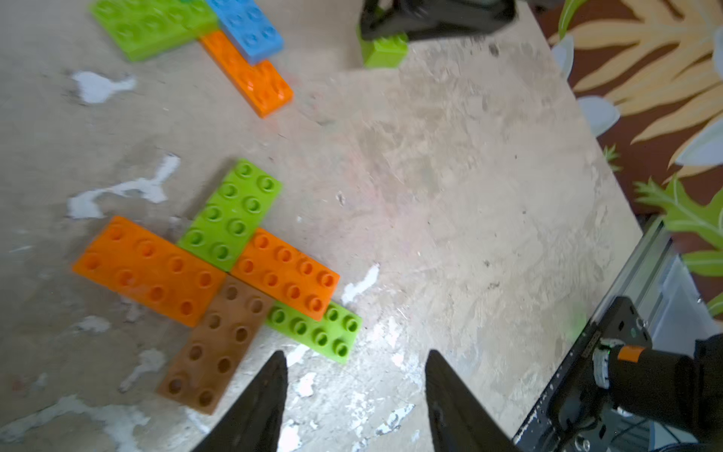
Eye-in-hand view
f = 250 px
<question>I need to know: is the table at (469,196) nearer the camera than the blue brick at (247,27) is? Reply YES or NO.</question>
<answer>NO</answer>
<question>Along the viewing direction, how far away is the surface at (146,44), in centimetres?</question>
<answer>15.9 centimetres</answer>
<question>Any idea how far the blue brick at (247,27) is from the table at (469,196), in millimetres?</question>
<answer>240 millimetres</answer>
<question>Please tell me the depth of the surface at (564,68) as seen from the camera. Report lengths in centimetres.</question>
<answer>43.9 centimetres</answer>
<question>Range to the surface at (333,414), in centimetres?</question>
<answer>17.7 centimetres</answer>
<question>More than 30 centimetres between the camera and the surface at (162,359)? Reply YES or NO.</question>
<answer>NO</answer>
